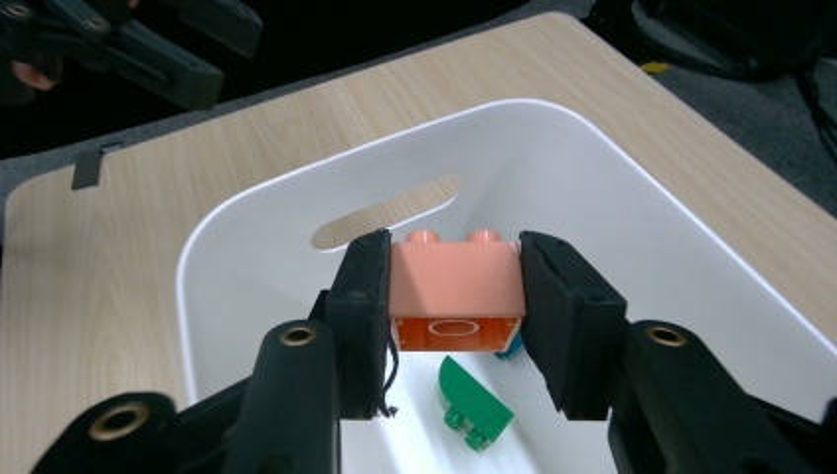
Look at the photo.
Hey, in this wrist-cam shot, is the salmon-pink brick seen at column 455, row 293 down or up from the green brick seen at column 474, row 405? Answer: up
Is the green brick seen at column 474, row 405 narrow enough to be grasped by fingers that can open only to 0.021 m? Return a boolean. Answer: false
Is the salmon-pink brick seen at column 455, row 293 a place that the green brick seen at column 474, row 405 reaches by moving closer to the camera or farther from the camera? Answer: closer
